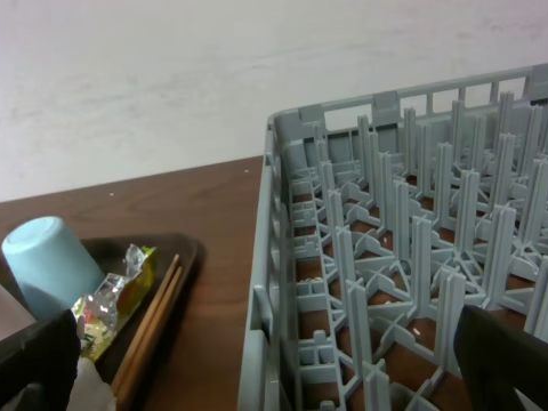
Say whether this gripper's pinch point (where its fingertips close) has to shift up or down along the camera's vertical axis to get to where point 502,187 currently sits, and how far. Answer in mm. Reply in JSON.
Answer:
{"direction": "up", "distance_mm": 51}

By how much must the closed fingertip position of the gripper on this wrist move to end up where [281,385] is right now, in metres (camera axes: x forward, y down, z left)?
(0.097, 0.059, -0.006)

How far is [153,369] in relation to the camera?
0.289 m

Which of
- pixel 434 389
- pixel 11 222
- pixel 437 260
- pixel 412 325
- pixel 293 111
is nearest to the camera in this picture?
pixel 434 389

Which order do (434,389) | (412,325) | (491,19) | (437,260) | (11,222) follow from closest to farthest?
(434,389), (412,325), (437,260), (491,19), (11,222)

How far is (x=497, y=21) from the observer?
513 mm

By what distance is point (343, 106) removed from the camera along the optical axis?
0.470 meters

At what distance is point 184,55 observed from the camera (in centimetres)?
53.7

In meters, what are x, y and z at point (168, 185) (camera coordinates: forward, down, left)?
(0.581, -0.031, 0.167)

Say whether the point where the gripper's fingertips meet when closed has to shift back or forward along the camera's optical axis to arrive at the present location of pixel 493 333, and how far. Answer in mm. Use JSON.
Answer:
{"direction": "back", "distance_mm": 19}

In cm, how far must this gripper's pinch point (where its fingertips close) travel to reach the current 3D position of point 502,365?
5.2

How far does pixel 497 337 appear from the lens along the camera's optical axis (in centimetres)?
7.5

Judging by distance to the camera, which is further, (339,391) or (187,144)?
(187,144)

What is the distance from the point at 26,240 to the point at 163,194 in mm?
237

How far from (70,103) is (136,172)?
147mm

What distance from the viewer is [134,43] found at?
0.529 meters

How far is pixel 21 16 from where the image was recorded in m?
0.513

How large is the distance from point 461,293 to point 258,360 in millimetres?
119

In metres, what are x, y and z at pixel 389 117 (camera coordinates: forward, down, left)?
(0.468, -0.111, -0.146)

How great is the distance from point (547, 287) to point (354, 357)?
115 millimetres

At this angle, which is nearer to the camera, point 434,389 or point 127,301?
point 434,389

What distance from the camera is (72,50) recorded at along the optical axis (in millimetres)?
534

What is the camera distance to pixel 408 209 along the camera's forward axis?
30.0 cm

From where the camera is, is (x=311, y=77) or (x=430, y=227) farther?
(x=311, y=77)

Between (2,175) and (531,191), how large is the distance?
0.765 m

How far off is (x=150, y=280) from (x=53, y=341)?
0.903 ft

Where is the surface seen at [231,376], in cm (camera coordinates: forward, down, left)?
(27.1, 12.5, 3.2)
